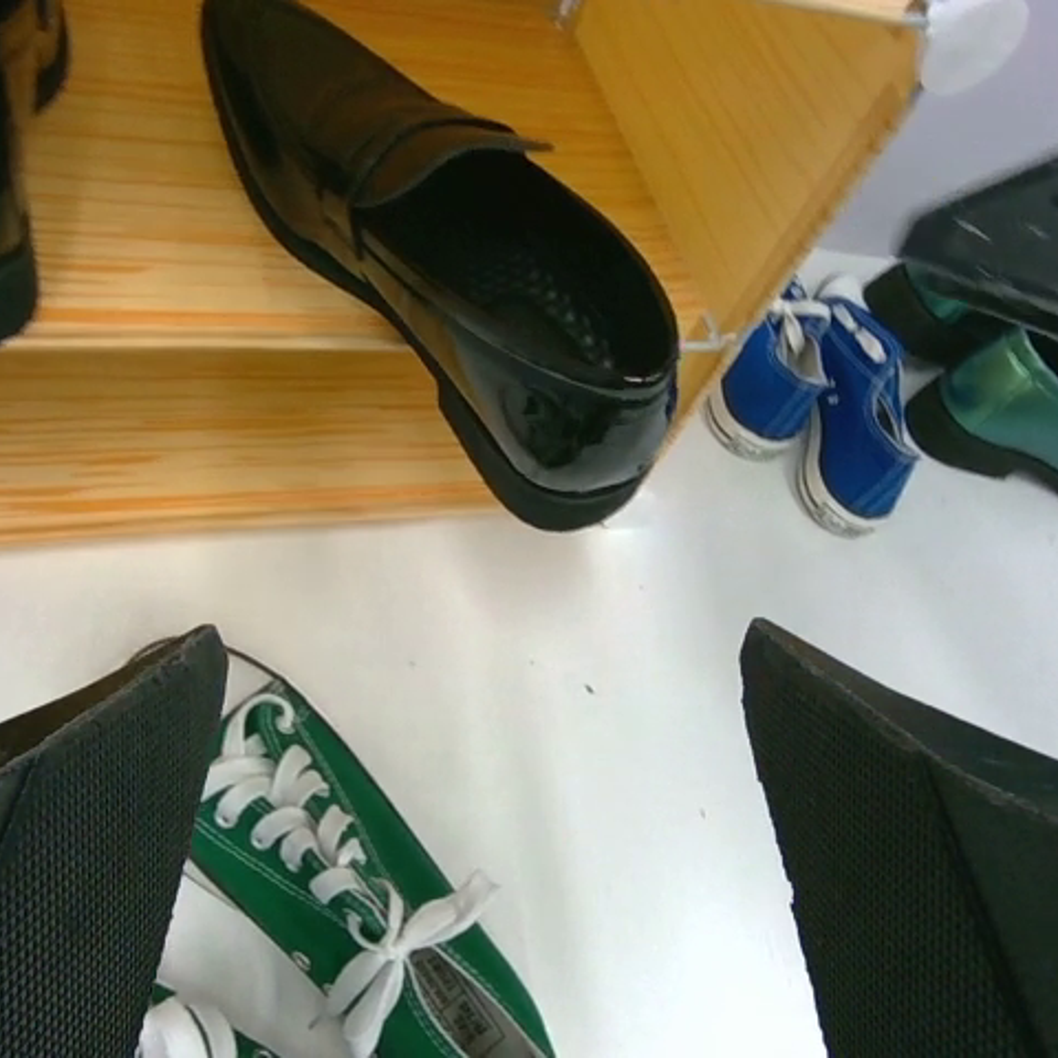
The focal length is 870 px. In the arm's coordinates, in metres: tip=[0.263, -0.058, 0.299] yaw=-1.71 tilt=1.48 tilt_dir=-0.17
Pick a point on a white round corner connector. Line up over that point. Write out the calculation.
White round corner connector: at (951, 71)
Spot straight below the gripper: (329, 900)
Error right in the image ~ 0.167 m
Error up in the image ~ 0.233 m
Image right, in the arm's axes = (cos(yaw), sin(yaw)) = (cos(-1.71), sin(-1.71)) = (-0.139, -0.990)
Image up, in the arm's axes = (-sin(yaw), cos(yaw)) = (0.990, -0.139)
Move = error right * image right + error up * image up = 0.167 * (-0.139, -0.990) + 0.233 * (0.990, -0.139) = (0.207, -0.198) m
New position = tip + move = (0.263, -0.058) + (0.207, -0.198) = (0.470, -0.256) m
Distance to move = sqrt(0.207**2 + (-0.198)**2) = 0.286 m
Lined up before the move (within 0.02 m)? 0.286 >= 0.02, so no
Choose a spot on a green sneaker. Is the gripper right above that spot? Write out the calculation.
Green sneaker: at (305, 847)
Spot straight below the gripper: (329, 900)
Error right in the image ~ -0.011 m
Error up in the image ~ 0.020 m
Image right, in the arm's axes = (cos(yaw), sin(yaw)) = (cos(-1.71), sin(-1.71)) = (-0.139, -0.990)
Image up, in the arm's axes = (-sin(yaw), cos(yaw)) = (0.990, -0.139)
Move = error right * image right + error up * image up = -0.011 * (-0.139, -0.990) + 0.020 * (0.990, -0.139) = (0.021, 0.008) m
New position = tip + move = (0.263, -0.058) + (0.021, 0.008) = (0.284, -0.050) m
Distance to move = sqrt(0.021**2 + 0.008**2) = 0.022 m
Lined up (within 0.02 m)? 0.022 >= 0.02, so no
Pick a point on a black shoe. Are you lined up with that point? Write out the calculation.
Black shoe: at (402, 197)
Spot straight below the gripper: (329, 900)
Error right in the image ~ -0.011 m (measured in the arm's xy plane; from this camera angle, the point appears right of the landing spot)
Error up in the image ~ 0.215 m
Image right, in the arm's axes = (cos(yaw), sin(yaw)) = (cos(-1.71), sin(-1.71)) = (-0.139, -0.990)
Image up, in the arm's axes = (-sin(yaw), cos(yaw)) = (0.990, -0.139)
Move = error right * image right + error up * image up = -0.011 * (-0.139, -0.990) + 0.215 * (0.990, -0.139) = (0.214, -0.019) m
New position = tip + move = (0.263, -0.058) + (0.214, -0.019) = (0.477, -0.077) m
Distance to move = sqrt(0.214**2 + (-0.019)**2) = 0.215 m
Lined up (within 0.02 m)? 0.215 >= 0.02, so no
